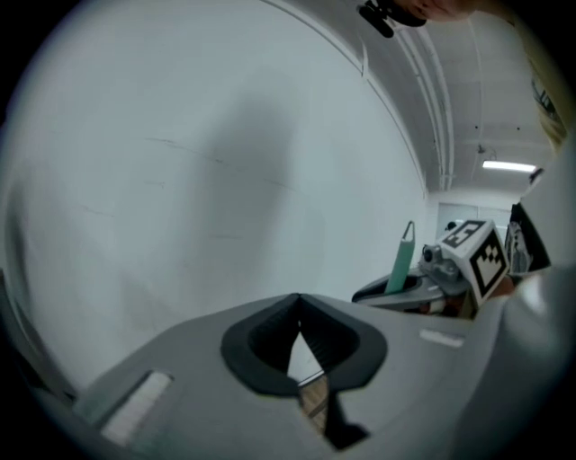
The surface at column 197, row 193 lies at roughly 10.1 in from the camera.
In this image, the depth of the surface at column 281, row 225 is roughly 15.1 in.
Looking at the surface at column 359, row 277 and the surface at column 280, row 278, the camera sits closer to the surface at column 280, row 278.
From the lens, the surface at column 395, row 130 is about 35.4 in away.
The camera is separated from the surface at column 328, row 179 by 18.1 in.
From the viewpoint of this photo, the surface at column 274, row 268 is 15.4 in away.
